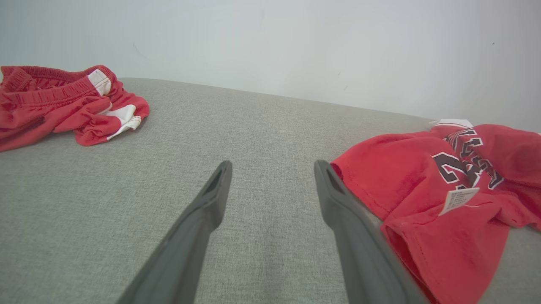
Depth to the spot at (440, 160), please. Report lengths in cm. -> 28 centimetres
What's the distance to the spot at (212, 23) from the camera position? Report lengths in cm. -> 52 centimetres
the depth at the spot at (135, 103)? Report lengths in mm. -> 285 millimetres
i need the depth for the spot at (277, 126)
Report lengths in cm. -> 32 centimetres
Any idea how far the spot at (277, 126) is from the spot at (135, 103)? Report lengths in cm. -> 21 centimetres
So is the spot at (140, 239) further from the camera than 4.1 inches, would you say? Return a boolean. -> True
